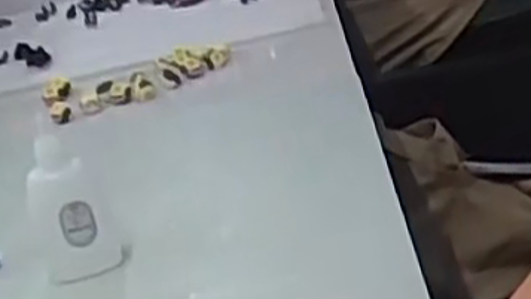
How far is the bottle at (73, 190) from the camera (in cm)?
56.0
